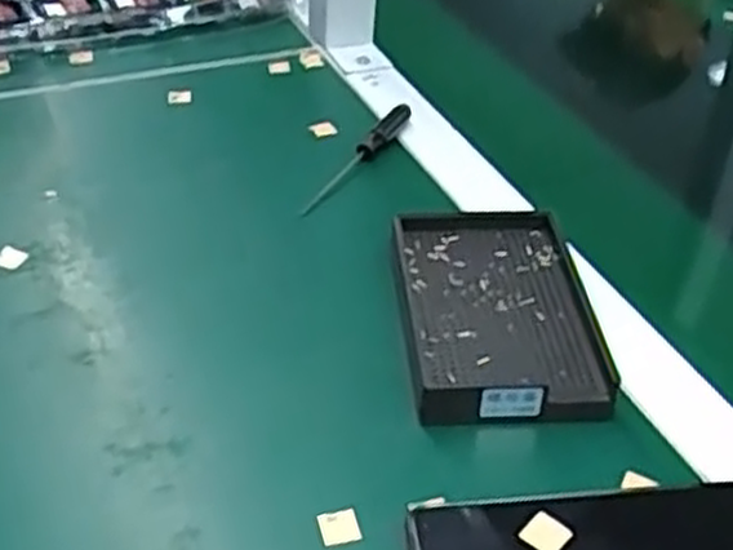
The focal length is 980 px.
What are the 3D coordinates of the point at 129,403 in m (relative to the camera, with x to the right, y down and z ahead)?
(-0.110, 0.060, 0.451)

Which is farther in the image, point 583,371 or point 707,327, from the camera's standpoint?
point 707,327

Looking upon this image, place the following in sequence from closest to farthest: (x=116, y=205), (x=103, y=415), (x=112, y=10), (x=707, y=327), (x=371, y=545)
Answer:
1. (x=371, y=545)
2. (x=103, y=415)
3. (x=116, y=205)
4. (x=112, y=10)
5. (x=707, y=327)

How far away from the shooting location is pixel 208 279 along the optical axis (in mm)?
521

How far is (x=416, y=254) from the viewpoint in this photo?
0.526m

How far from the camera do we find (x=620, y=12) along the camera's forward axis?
1.571 m

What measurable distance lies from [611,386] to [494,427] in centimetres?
5.7

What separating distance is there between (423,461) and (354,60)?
0.393 meters

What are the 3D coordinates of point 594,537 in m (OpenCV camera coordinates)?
(0.090, 0.103, 0.389)

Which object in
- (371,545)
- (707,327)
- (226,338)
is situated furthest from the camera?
(707,327)

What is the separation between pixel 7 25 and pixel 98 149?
16.5 cm

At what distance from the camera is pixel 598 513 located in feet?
1.306

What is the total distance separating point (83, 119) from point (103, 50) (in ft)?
0.335

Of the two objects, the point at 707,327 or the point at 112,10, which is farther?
the point at 707,327

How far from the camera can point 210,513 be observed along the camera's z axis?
1.329 feet

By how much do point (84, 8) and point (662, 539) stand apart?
58.0cm

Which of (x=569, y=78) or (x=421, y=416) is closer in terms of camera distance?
(x=421, y=416)

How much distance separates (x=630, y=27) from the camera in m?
1.588

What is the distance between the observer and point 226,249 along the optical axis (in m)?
0.543

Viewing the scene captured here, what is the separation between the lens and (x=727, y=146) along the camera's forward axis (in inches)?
39.41

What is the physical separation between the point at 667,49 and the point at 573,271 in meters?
1.226

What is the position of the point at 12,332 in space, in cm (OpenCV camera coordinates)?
(-18.1, 2.9, 49.3)

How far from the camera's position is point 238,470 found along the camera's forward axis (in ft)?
1.392
